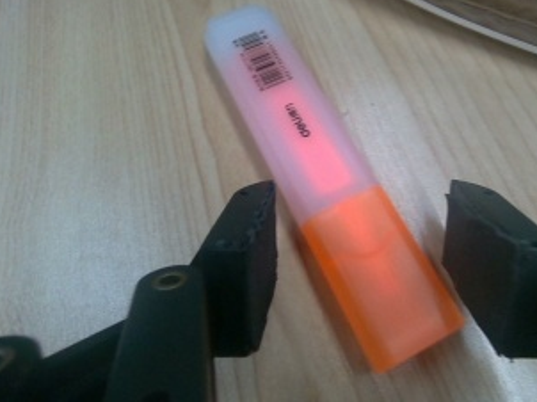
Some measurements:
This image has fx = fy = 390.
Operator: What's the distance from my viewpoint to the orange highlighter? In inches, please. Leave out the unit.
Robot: 4.2
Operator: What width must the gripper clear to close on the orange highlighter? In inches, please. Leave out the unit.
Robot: 1.0
